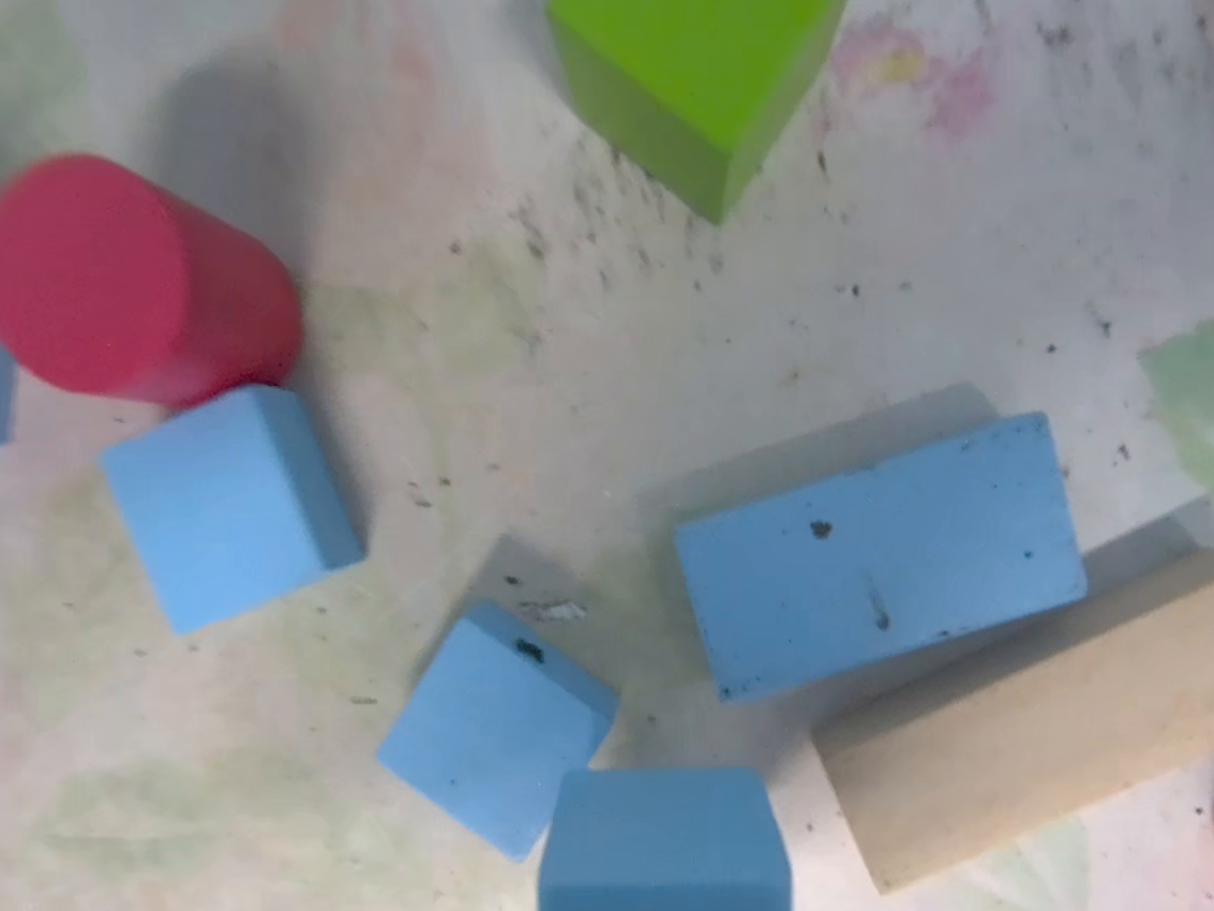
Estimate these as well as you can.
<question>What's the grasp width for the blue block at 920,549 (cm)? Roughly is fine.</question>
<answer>3 centimeters</answer>
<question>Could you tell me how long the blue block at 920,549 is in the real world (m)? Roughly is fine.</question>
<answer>0.06 meters</answer>
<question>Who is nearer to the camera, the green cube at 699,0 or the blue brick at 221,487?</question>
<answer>the green cube</answer>
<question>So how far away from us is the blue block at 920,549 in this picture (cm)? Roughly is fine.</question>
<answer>12 centimeters</answer>
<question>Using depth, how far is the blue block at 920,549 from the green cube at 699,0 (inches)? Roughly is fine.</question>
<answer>3 inches</answer>
